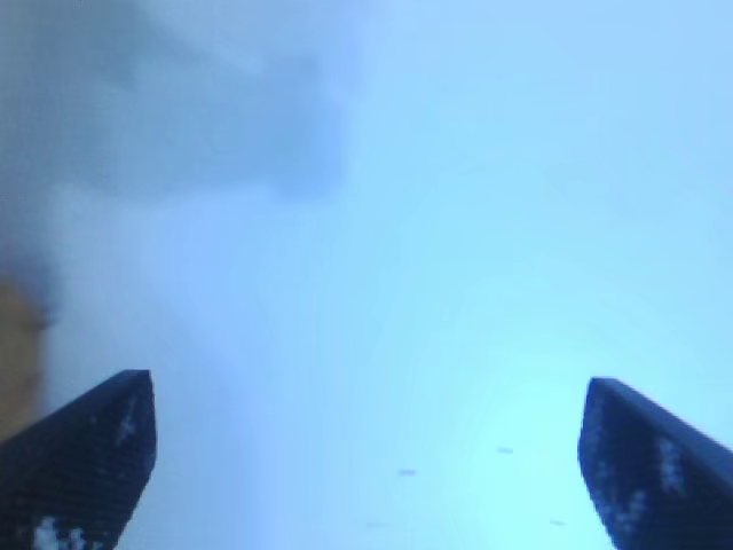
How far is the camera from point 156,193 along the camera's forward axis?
26.8 centimetres

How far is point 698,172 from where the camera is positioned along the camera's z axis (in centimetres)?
27.7

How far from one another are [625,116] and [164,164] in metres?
0.213

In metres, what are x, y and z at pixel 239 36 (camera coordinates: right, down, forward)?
(-0.059, -0.102, 0.267)

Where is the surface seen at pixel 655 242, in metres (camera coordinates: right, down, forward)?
(0.134, -0.009, 0.278)

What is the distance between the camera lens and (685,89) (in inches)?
10.84

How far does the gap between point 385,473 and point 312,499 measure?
3.6 cm

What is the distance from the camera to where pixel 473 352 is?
277mm

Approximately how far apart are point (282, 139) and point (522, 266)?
0.415 feet

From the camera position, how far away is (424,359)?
0.277 meters

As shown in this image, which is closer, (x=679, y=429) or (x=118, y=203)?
(x=679, y=429)

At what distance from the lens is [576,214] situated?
276 millimetres

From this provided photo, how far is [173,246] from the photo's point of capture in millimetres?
270

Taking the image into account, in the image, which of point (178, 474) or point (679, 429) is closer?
point (679, 429)

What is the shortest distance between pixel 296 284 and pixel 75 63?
139mm

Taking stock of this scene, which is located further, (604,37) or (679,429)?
(604,37)

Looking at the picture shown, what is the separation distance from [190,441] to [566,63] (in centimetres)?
24.6

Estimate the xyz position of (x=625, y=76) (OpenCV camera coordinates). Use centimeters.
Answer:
(11.8, -8.6, 27.4)

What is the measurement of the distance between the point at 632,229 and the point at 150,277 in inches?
8.85

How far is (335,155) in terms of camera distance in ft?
0.888

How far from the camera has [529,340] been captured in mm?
278
